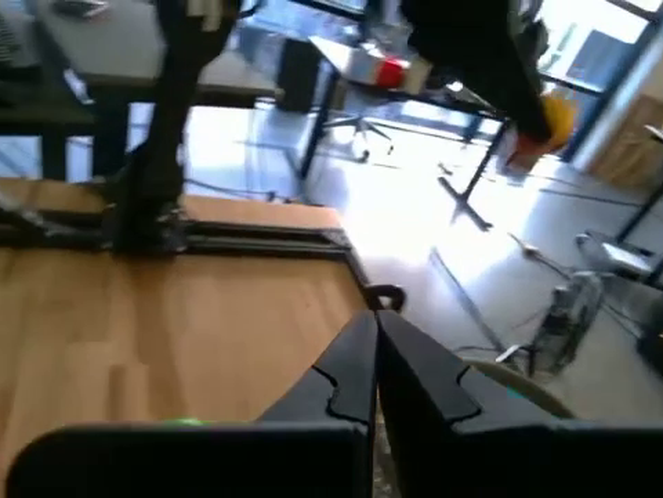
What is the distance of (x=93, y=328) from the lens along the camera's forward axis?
22.76 inches

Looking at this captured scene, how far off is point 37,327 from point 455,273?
2.421 meters

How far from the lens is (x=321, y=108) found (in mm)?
2820

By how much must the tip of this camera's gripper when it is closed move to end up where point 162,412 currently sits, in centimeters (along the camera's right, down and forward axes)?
(-20.7, 17.0, 40.7)

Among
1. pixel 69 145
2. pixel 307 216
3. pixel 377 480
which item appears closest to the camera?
pixel 377 480

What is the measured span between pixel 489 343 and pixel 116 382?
2.037m

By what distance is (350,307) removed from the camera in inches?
30.34

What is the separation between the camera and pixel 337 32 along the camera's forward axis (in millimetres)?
3622

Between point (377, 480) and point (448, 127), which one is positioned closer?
point (377, 480)

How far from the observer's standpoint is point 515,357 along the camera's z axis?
7.077ft

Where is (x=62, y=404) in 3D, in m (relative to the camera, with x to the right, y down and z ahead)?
(-0.293, 0.169, 0.488)

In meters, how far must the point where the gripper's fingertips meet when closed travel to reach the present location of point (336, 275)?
0.721

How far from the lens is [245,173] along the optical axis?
2.826 m

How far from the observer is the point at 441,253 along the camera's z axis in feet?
9.302

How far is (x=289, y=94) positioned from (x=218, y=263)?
3.197 metres

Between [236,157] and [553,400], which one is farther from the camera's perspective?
[236,157]

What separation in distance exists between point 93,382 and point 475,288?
2.397 m

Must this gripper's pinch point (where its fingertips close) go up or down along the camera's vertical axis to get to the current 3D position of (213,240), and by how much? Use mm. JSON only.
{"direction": "up", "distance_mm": 34}

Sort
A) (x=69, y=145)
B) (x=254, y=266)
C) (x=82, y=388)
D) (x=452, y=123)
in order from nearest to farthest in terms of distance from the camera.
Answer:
(x=82, y=388) → (x=254, y=266) → (x=69, y=145) → (x=452, y=123)

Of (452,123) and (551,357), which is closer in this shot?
(551,357)

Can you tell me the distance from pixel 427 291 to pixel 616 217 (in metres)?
3.281

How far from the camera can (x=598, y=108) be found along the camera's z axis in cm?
509.7

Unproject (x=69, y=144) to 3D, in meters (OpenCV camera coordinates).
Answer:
(-0.804, -0.321, 1.376)

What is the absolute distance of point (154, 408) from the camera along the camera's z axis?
518 millimetres

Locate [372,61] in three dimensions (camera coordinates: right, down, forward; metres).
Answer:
(0.211, -0.964, 2.289)

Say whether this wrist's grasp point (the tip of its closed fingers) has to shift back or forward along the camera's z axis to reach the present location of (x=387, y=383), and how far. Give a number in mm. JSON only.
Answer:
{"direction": "back", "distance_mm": 20}

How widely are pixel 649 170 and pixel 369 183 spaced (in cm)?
409.7
